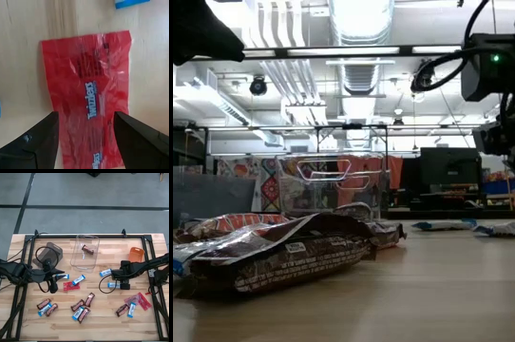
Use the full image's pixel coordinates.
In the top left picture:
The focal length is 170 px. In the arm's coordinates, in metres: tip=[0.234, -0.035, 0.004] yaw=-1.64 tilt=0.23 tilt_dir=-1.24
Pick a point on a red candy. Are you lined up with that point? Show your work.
Red candy: pixel (88, 98)
Going straight down, the gripper lands at: (86, 113)
Offset right in the image: about 0.002 m
Offset up in the image: about 0.011 m
Image right, in the arm's axes = (cos(yaw), sin(yaw)) = (cos(-1.64), sin(-1.64)) = (-0.069, -0.998)
Image up, in the arm's axes = (-sin(yaw), cos(yaw)) = (0.998, -0.069)
Move = offset right * image right + offset up * image up = 0.002 * (-0.069, -0.998) + 0.011 * (0.998, -0.069) = (0.011, -0.003) m
Target = tip + move = (0.234, -0.035) + (0.011, -0.003) = (0.245, -0.038) m
Distance to move = sqrt(0.011^2 + (-0.003)^2) = 0.011 m
Lined up (within 0.02 m)? 0.011 < 0.02, so yes
